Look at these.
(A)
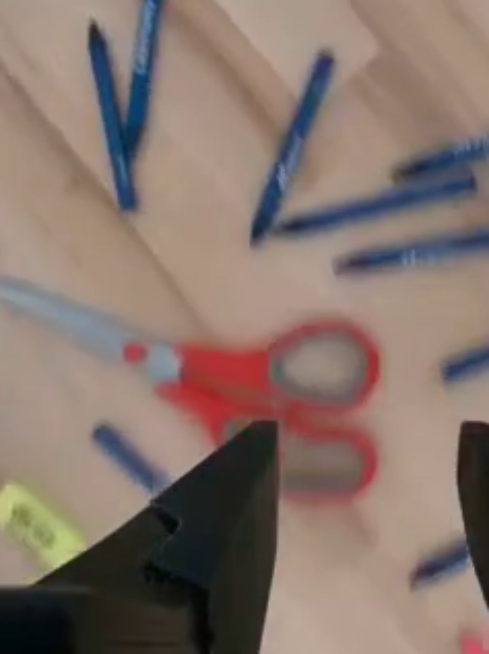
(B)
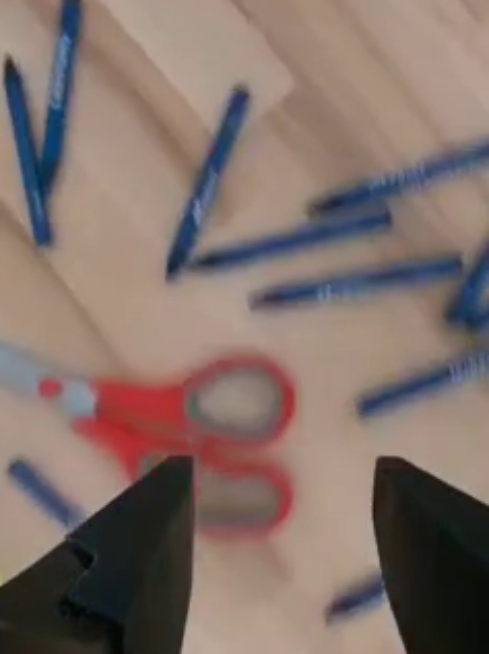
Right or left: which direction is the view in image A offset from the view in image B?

Left

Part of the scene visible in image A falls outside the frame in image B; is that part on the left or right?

Left

